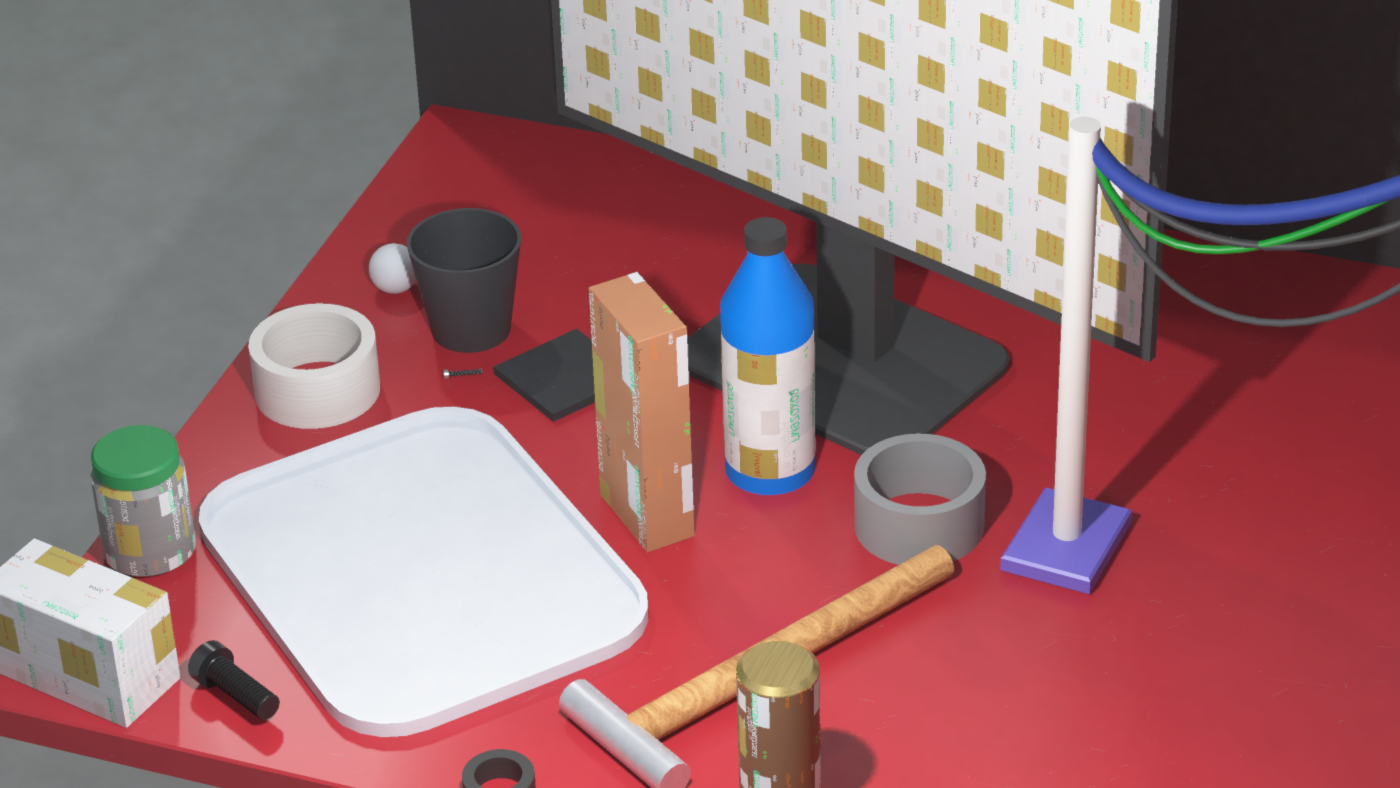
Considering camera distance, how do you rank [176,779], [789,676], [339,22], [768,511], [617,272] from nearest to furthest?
[789,676] < [768,511] < [617,272] < [176,779] < [339,22]

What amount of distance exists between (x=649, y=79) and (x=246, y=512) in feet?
1.486

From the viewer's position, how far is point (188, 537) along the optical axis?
251.9 cm

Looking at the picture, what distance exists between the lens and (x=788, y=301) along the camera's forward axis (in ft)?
8.159

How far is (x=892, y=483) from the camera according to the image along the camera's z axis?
256.1cm

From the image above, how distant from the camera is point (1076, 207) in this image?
233.0 centimetres

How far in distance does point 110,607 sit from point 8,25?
7.727 feet

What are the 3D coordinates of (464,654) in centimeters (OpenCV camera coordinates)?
(-16.4, 18.1, 243.8)

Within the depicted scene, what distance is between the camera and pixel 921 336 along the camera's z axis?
8.898 feet

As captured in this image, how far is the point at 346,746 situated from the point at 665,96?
0.597 meters

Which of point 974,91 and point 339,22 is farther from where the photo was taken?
point 339,22

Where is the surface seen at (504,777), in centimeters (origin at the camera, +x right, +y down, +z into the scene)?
(-13.1, 25.6, 233.9)

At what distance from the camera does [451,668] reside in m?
2.426

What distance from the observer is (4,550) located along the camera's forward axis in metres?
3.709

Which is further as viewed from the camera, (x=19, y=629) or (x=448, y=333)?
(x=448, y=333)

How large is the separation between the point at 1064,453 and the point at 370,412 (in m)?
0.551

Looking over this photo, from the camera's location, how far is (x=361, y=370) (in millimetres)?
2648
